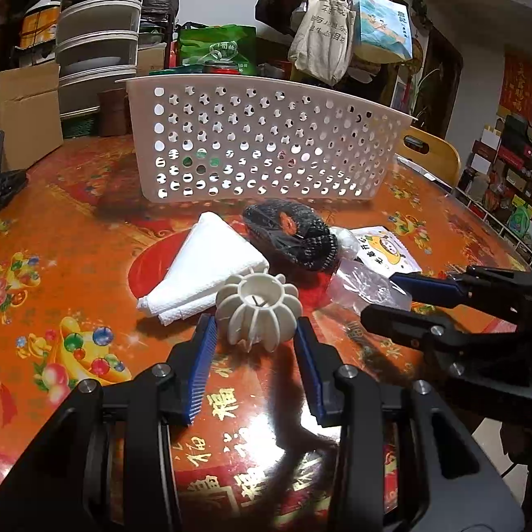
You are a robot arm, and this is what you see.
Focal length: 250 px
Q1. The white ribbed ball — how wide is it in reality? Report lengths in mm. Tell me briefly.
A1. 40mm, roughly.

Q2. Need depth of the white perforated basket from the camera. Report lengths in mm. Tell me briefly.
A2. About 195mm.

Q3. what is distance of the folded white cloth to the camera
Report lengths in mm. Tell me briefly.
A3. Around 138mm.

